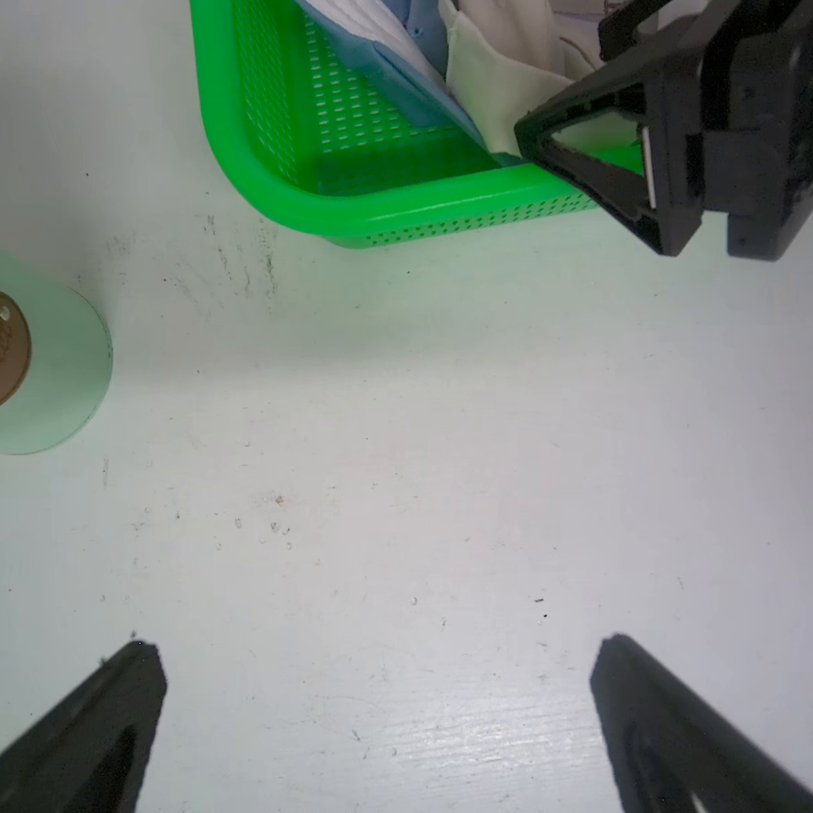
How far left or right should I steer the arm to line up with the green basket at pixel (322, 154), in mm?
Around 38 mm left.

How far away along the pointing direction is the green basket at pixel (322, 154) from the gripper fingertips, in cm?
Approx. 28.1 cm.

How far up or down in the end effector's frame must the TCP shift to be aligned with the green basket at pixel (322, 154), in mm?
It's 88 mm up.

